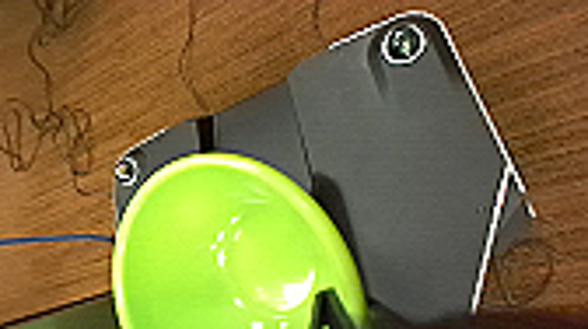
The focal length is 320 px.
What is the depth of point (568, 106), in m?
0.53
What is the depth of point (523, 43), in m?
0.54
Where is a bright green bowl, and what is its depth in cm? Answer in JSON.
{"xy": [229, 246], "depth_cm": 16.1}
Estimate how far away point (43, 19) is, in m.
1.12
